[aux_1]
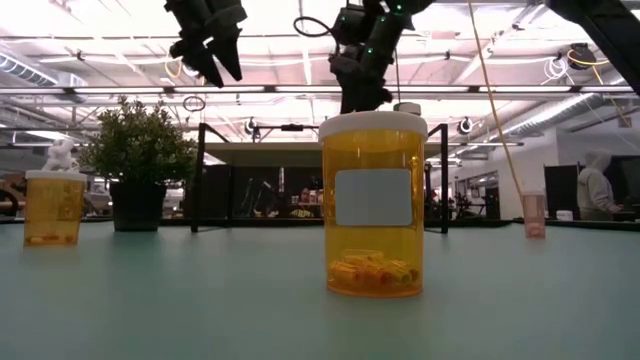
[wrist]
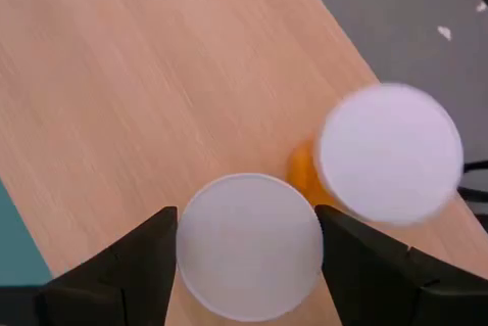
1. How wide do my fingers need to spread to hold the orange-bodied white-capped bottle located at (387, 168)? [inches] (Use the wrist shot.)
1.6 inches
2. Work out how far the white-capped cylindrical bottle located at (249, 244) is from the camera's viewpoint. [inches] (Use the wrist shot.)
3.8 inches
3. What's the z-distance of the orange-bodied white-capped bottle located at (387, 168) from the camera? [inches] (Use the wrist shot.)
3.8 inches
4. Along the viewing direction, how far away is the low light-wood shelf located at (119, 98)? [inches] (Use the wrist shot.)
6.4 inches
